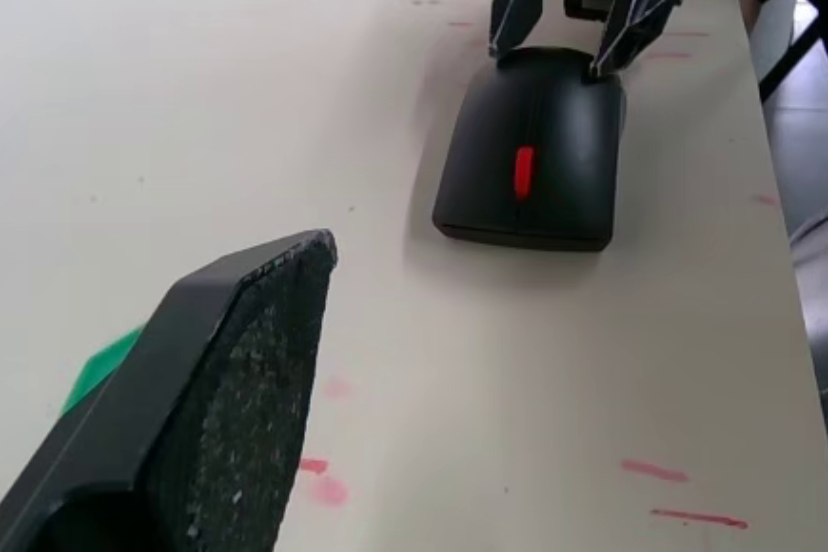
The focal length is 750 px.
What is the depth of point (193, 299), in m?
0.07
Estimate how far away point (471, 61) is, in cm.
33.4
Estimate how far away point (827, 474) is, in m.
0.18
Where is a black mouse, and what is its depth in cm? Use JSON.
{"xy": [530, 170], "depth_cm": 25.0}
